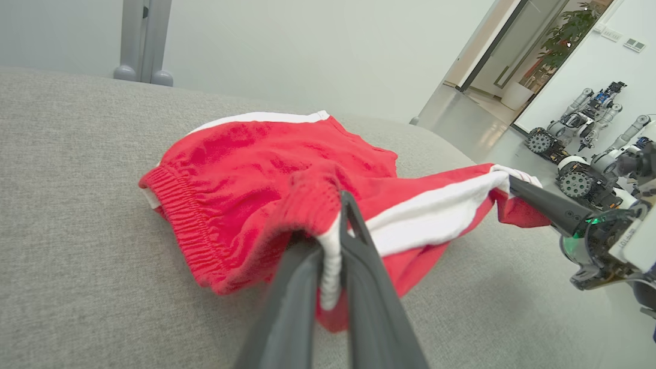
Depth reading at the spot at column 180, row 67 (millimetres)? A rough figure will do.
Answer: 610 millimeters.
Which is further off, the spot at column 289, row 33 or the spot at column 243, row 5?
Answer: The spot at column 289, row 33.
Is distance camera to the spot at column 584, row 296 smaller than 200 millimeters?
Answer: No.
Work out how far the spot at column 150, row 264 is from the camera's viewpoint. Use millimetres. A rough figure will do.
Answer: 161 millimeters.
